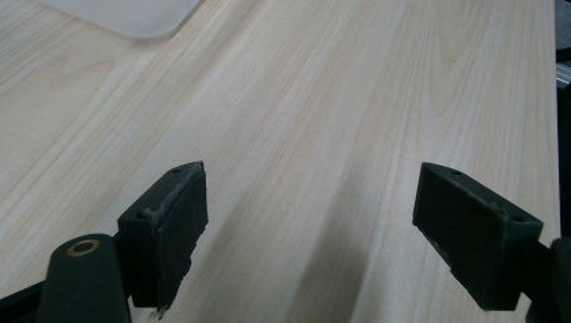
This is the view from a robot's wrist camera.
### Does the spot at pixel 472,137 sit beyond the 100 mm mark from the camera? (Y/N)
Y

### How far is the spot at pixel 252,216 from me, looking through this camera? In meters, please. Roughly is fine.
0.12 m

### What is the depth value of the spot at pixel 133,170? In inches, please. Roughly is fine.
5 in

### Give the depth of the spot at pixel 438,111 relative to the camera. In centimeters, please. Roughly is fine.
16 cm

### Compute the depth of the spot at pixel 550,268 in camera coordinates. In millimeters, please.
61 mm

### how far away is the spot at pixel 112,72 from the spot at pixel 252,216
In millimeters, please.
103 mm

